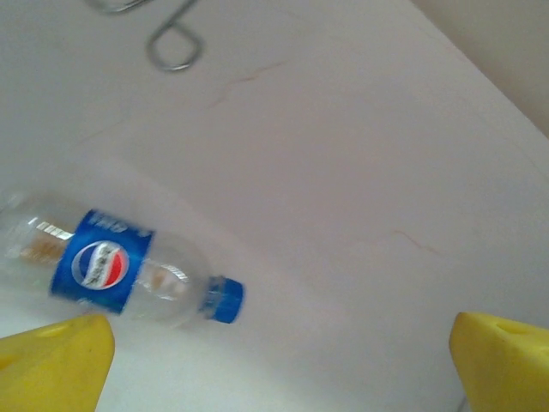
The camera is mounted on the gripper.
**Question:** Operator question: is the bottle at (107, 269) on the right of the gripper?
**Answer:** no

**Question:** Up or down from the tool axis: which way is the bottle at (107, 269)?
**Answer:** down

